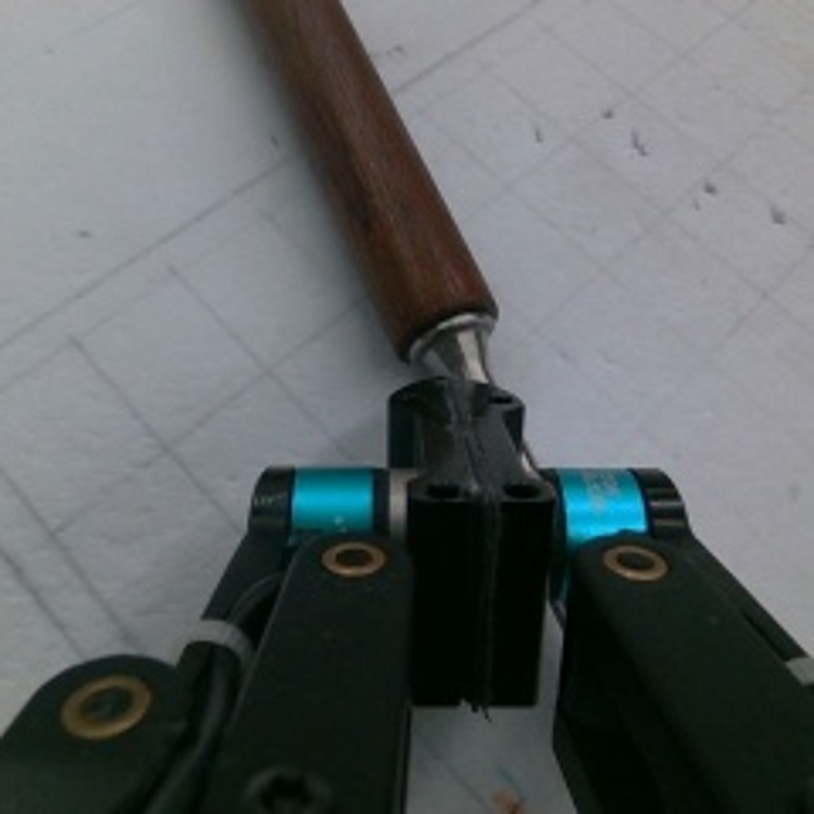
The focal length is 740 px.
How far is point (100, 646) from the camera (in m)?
0.098
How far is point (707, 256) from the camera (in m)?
0.137
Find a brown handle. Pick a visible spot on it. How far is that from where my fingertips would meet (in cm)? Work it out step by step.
Where the fingertips would meet: pixel (439, 455), depth ≈ 11.4 cm
Brown handle: pixel (422, 279), depth ≈ 9.5 cm
Ahead = object depth - fingertip depth = 9.5 - 11.4 = -1.9 cm
Right of the fingertips ≈ -0.4 cm
Down from the fingertips ≈ -2.4 cm
Straight-line distance = √(ahead² + right² + down²) = √((-1.9)² + (-0.4)² + (-2.4)²) = 3.1 cm
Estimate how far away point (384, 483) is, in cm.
8.1
